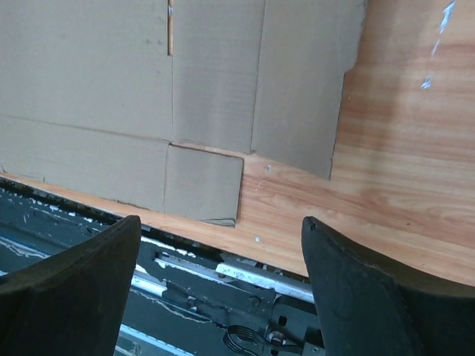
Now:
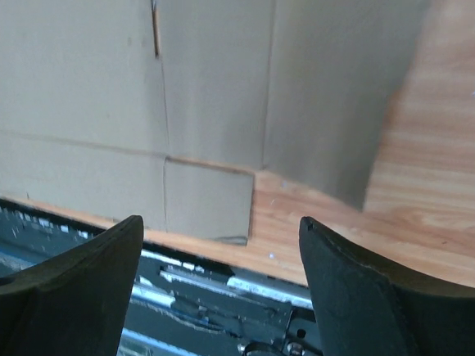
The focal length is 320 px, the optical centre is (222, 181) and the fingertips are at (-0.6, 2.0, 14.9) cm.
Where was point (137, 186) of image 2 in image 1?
[142, 169]
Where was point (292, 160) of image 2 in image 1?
[275, 145]
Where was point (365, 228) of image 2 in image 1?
[339, 211]
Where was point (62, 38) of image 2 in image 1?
[93, 37]
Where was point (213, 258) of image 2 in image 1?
[204, 243]
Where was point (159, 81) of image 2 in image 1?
[168, 75]
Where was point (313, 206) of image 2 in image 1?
[294, 189]
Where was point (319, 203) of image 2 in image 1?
[300, 186]
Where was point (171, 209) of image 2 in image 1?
[169, 191]
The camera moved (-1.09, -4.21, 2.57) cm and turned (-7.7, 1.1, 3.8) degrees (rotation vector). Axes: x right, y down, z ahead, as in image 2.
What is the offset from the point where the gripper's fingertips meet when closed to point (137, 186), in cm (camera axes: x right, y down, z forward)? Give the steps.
In image 1: (142, 169)
Lens distortion: small
Without the rotation = (142, 169) rotated by (7.7, -1.1, -3.8) degrees = (132, 131)
Shift in y = 131 - 186 = -55 px
Pixels from centre = 131 - 181 = -50 px
Depth = (focal length * move down - pixels from centre * move ahead) / shift = (320 * (-4.21) - (-50) * 2.57) / (-55) = (-1347.2 - (-128.5)) / (-55) = -1218.7 / (-55) = 22.2 cm
Right of the camera = (x - centre x) * depth / focal length = (137 - 222) * 22.2 / 320 = -5.9 cm
Down from the camera = (y - centre y) * depth / focal length = (186 - 181) * 22.2 / 320 = 0.3 cm
Offset = (right, down, depth) - fingertips = (-5.9, 0.3, 22.2) - (-0.6, 2.0, 14.9) = (-5.3, -1.7, 7.3) cm
If I closed now, would that point be between the fingertips? no
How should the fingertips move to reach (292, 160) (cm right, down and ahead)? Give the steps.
In image 1: (275, 145)
Lens distortion: small
Without the rotation = (275, 145) rotated by (7.7, -1.1, -3.8) degrees = (266, 97)
Shift in y = 97 - 160 = -63 px
Pixels from centre = 97 - 181 = -84 px
Depth = (focal length * move down - pixels from centre * move ahead) / shift = (320 * (-4.21) - (-84) * 2.57) / (-63) = (-1347.2 - (-215.88)) / (-63) = -1131.32 / (-63) = 18.0 cm
Right of the camera = (x - centre x) * depth / focal length = (292 - 222) * 18.0 / 320 = 3.9 cm
Down from the camera = (y - centre y) * depth / focal length = (160 - 181) * 18.0 / 320 = -1.2 cm
Offset = (right, down, depth) - fingertips = (3.9, -1.2, 18.0) - (-0.6, 2.0, 14.9) = (4.5, -3.2, 3.1) cm
If I closed now, would that point be between the fingertips? no
